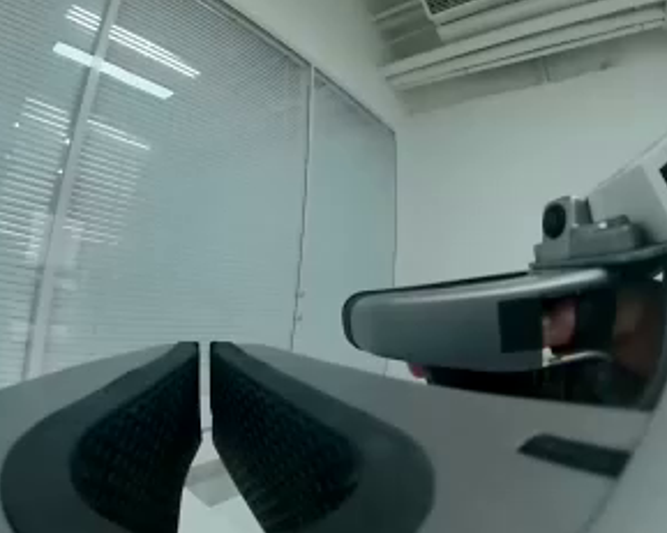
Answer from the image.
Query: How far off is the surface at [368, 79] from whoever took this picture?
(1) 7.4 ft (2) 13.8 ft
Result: (1)
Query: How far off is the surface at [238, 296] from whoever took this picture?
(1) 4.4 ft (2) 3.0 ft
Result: (1)
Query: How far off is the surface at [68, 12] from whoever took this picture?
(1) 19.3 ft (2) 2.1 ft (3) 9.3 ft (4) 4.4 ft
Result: (2)
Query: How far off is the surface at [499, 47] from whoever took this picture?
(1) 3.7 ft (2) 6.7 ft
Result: (2)
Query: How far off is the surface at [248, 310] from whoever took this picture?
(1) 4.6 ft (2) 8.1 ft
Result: (1)
